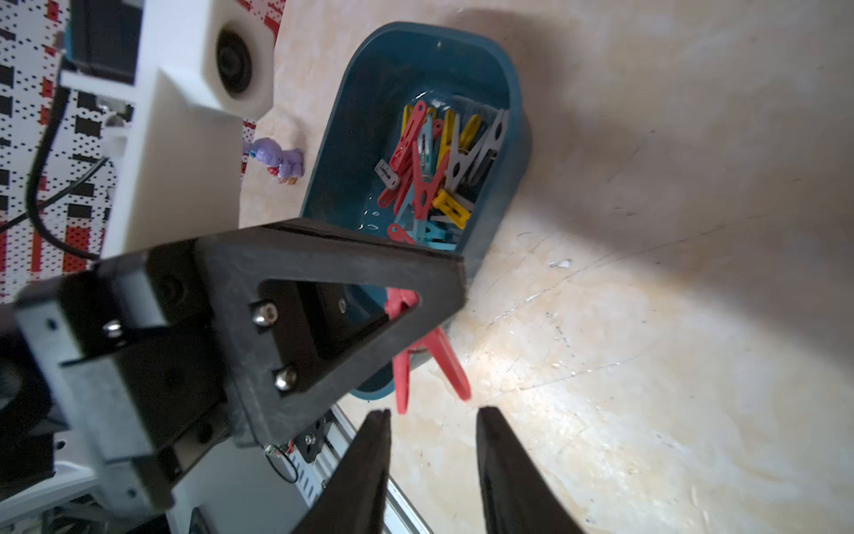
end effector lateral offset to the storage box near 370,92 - 5.8 centimetres to the left
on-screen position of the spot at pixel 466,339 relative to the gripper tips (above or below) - above
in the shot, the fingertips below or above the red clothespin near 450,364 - below
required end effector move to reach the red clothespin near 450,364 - 0.3 centimetres to the right, 0.3 centimetres up and 2.6 centimetres forward
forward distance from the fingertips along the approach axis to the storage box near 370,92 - 23.3 centimetres
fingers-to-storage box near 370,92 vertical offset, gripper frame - 9.6 centimetres up
